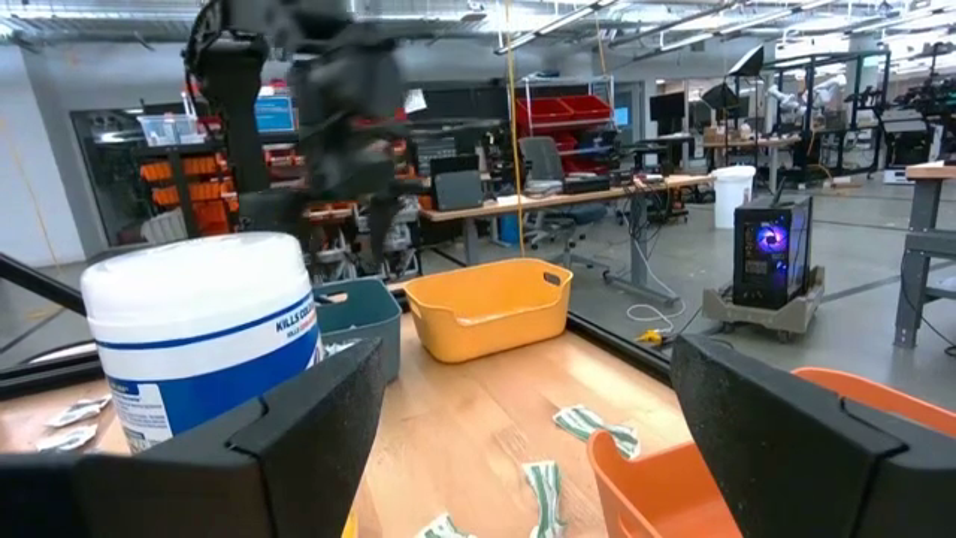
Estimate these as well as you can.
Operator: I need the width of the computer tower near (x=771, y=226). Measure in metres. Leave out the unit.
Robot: 0.373
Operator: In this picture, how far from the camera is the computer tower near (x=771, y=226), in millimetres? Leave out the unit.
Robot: 2249
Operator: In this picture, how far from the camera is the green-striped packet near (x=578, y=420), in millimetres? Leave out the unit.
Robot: 437
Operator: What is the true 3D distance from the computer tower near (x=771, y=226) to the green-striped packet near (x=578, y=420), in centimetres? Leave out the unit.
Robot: 224.2
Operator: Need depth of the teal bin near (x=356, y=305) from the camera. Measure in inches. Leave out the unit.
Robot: 27.0
